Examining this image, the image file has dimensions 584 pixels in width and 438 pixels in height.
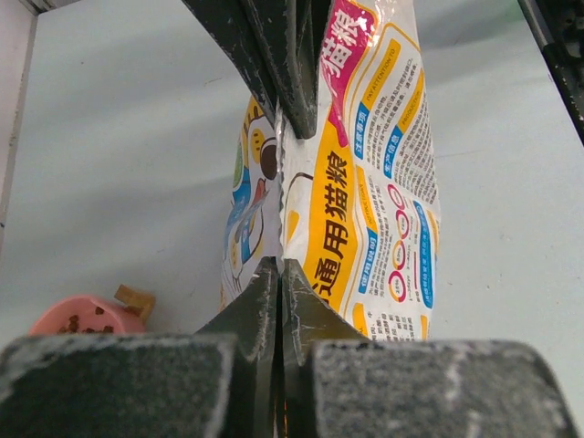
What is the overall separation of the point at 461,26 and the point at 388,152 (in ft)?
1.128

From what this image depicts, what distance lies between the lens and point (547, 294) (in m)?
0.360

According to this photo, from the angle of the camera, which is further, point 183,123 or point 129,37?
point 129,37

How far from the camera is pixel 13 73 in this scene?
0.625m

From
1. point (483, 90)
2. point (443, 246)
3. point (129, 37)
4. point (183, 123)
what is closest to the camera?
point (443, 246)

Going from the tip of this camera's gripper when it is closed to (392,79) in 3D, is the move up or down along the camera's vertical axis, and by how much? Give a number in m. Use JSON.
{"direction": "up", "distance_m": 0.101}

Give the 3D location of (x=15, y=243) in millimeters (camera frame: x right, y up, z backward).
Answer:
(-375, -33, -521)

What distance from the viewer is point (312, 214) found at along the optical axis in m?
0.165

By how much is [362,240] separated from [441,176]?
264mm

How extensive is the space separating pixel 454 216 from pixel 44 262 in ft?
1.637

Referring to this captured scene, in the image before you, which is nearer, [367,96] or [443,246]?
[367,96]

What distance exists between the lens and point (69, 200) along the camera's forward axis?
0.522 metres

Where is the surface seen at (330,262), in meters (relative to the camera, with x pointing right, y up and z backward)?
(0.017, -0.019, -0.173)

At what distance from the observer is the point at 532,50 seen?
0.445 meters

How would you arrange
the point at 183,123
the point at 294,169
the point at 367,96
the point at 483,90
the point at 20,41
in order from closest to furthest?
1. the point at 294,169
2. the point at 367,96
3. the point at 483,90
4. the point at 183,123
5. the point at 20,41

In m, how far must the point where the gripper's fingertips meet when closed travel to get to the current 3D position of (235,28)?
0.084

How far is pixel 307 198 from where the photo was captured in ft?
0.533

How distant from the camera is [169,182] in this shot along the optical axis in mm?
494

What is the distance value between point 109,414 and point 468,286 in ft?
1.296

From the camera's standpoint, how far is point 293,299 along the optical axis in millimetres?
101

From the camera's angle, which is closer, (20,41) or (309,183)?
(309,183)

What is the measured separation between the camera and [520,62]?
1.452ft

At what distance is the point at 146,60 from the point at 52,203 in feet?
0.804

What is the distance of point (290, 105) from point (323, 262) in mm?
68

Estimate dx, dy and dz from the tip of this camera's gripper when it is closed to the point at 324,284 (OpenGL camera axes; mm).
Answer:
(18, -9, -21)

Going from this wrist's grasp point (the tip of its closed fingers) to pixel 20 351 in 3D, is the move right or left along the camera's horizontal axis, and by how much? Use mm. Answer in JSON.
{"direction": "left", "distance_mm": 20}

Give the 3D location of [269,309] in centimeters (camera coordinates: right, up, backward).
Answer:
(-0.5, -2.2, -9.5)
